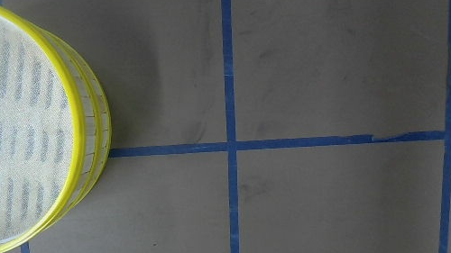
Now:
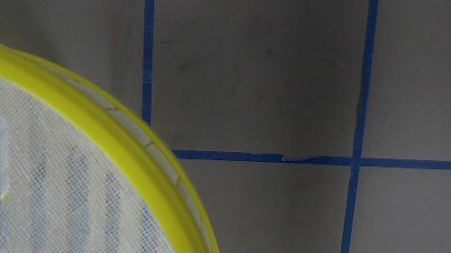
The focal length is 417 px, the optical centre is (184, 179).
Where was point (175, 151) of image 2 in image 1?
[261, 142]
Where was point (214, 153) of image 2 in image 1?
[301, 139]
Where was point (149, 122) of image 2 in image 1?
[233, 115]
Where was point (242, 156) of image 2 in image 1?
[330, 139]
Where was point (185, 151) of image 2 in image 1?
[271, 141]
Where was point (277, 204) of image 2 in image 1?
[370, 186]
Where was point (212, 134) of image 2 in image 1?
[298, 120]
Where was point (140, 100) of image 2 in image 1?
[222, 93]
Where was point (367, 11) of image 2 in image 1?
out of view
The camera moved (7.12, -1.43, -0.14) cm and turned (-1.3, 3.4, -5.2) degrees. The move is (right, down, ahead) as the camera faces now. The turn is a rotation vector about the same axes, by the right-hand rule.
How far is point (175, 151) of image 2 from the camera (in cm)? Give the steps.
Same point in image 1: (261, 142)
Lens distortion: small
With the camera's turn undone = (261, 142) rotated by (1.3, -3.4, 5.2) degrees = (239, 139)
Shift in x = 239 - 175 = 64 px
Pixels from centre = 239 - 184 = 55 px
Depth = (focal length * move right - pixels from centre * move ahead) / shift = (417 * 7.12 - 55 * (-0.14)) / 64 = (2969.04 - (-7.7)) / 64 = 2976.74 / 64 = 46.5 cm
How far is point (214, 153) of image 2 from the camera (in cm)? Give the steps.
Same point in image 1: (301, 139)
Lens distortion: small
With the camera's turn undone = (301, 139) rotated by (1.3, -3.4, 5.2) degrees = (278, 140)
Shift in x = 278 - 214 = 64 px
Pixels from centre = 278 - 184 = 94 px
Depth = (focal length * move right - pixels from centre * move ahead) / shift = (417 * 7.12 - 94 * (-0.14)) / 64 = (2969.04 - (-13.16)) / 64 = 2982.2 / 64 = 46.6 cm
